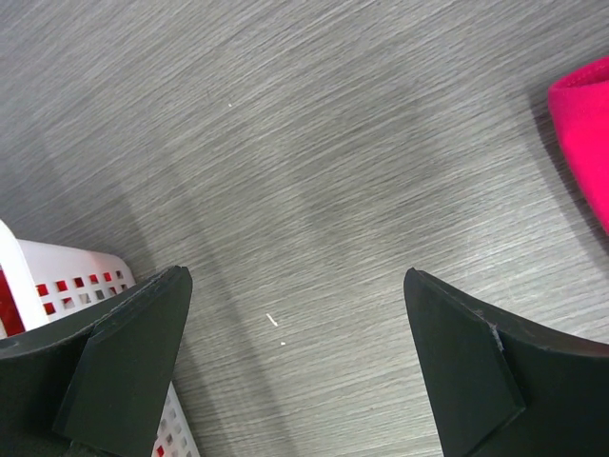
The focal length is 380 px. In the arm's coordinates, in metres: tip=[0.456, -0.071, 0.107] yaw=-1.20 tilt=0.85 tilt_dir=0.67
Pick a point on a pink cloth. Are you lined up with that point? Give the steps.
Pink cloth: pixel (578, 99)
Where the gripper would land if it went straight down: (344, 249)
Error right in the picture ≈ 0.110 m
Error up in the picture ≈ 0.073 m
Picture right, in the arm's axes = (cos(yaw), sin(yaw)) = (cos(-1.20), sin(-1.20)) = (0.362, -0.932)
Picture up, in the arm's axes = (-sin(yaw), cos(yaw)) = (0.932, 0.362)
Move = error right * picture right + error up * picture up = 0.110 * (0.362, -0.932) + 0.073 * (0.932, 0.362) = (0.108, -0.076) m
New position = tip + move = (0.456, -0.071) + (0.108, -0.076) = (0.564, -0.147) m
Distance to move = sqrt(0.108^2 + (-0.076)^2) = 0.132 m
Lined up (within 0.02 m)? 0.132 >= 0.02, so no
